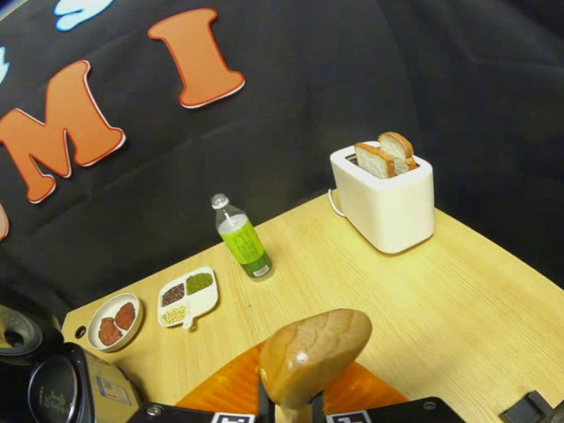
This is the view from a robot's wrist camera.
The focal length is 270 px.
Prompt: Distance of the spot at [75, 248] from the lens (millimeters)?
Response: 612 millimeters

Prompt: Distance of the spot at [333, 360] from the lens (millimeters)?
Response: 80 millimeters

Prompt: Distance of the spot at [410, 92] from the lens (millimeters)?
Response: 691 millimeters

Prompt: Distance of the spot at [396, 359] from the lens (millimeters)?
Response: 279 millimeters

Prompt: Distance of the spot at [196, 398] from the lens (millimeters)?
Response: 75 millimeters

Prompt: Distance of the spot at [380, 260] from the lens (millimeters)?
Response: 457 millimeters

